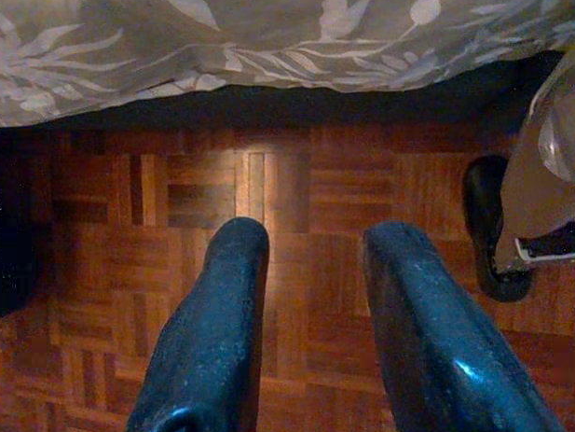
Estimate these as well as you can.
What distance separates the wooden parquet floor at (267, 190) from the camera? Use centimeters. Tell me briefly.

Maybe 65.6 cm.

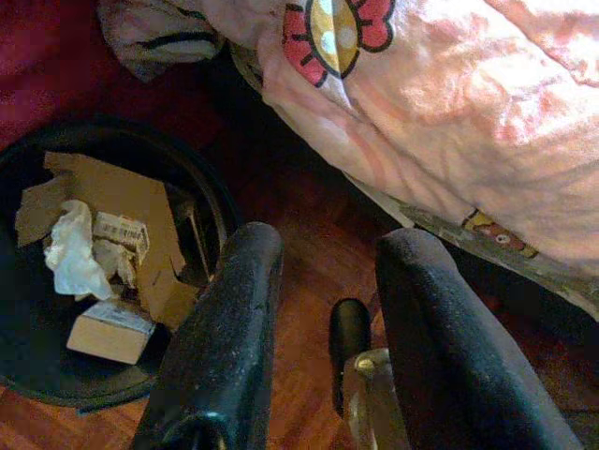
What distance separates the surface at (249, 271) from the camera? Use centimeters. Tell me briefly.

Maybe 7.4 cm.

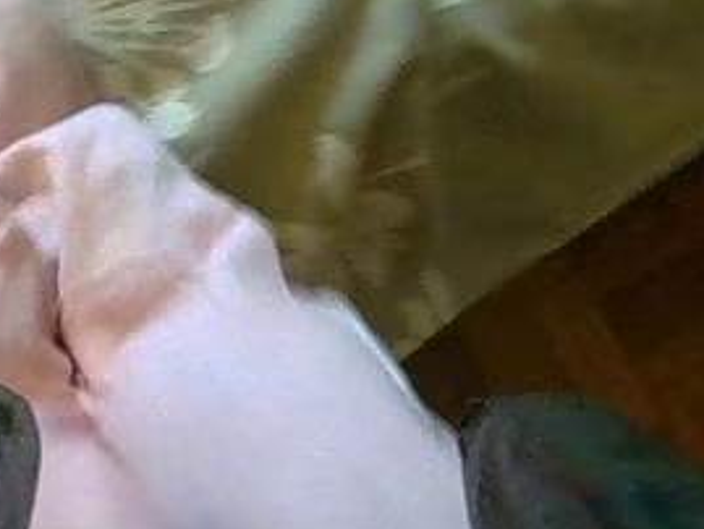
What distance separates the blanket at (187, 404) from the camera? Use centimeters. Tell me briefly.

Maybe 19.3 cm.

